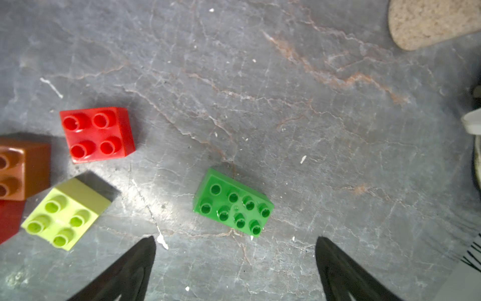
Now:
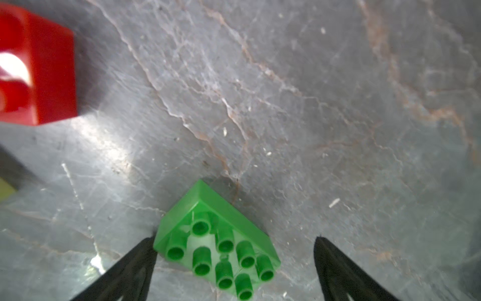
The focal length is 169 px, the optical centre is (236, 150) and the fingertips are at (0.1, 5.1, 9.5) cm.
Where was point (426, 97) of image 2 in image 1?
[337, 73]
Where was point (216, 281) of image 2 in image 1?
[234, 223]
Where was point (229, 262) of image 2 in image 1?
[240, 212]
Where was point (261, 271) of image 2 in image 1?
[261, 210]
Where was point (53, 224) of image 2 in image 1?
[132, 218]
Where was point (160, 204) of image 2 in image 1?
[190, 190]
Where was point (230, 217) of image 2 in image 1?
[233, 182]
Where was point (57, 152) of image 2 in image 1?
[128, 173]
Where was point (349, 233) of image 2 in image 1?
[324, 179]
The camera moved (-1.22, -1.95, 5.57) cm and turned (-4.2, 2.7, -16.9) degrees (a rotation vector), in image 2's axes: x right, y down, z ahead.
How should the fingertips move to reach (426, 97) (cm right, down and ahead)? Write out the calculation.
Same point in image 1: (337, 73)
Lens distortion: small
Without the rotation = (337, 73) rotated by (4.2, -2.7, 16.9) degrees = (349, 92)
Disparity in x = 349 − 426 = -77 px
Pixels from centre = 349 − 236 = 113 px
Depth = (focal length × move right − pixels from centre × move ahead) ÷ disparity = (169 × (-1.22) − 113 × 5.57) ÷ (-77) = (-206.18 − 629.41) ÷ (-77) = -835.59 ÷ (-77) = 10.9 cm
Right of the camera ≈ 12.3 cm
Down from the camera ≈ -3.1 cm
From the fingertips = (right, down, depth) − fingertips = (12.3, -3.1, 10.9) − (0.1, 5.1, 9.5) = (12.2, -8.2, 1.4) cm
Would closing now pinch that exact spot? no
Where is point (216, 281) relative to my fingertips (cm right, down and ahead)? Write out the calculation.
Same point in image 1: (234, 223)
Lens distortion: small
Without the rotation = (234, 223) rotated by (4.2, -2.7, 16.9) degrees = (207, 204)
Disparity in y = 204 − 281 = -77 px
Pixels from centre = 204 − 150 = 54 px
Depth = (focal length × move down − pixels from centre × move ahead) ÷ disparity = (169 × (-1.95) − 54 × 5.57) ÷ (-77) = (-329.55 − 300.78) ÷ (-77) = -630.33 ÷ (-77) = 8.2 cm
Right of the camera ≈ -1.0 cm
Down from the camera ≈ 5.9 cm
From the fingertips = (right, down, depth) − fingertips = (-1.0, 5.9, 8.2) − (0.1, 5.1, 9.5) = (-1.1, 0.8, -1.3) cm
Would closing now pinch that exact spot? yes
